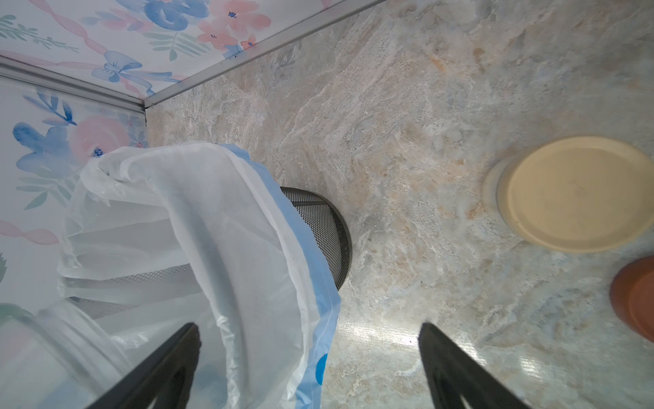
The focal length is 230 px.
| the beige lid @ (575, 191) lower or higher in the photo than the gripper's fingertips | Higher |
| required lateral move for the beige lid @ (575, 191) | Right |
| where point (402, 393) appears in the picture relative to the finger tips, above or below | Below |
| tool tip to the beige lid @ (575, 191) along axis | 3.8 in |
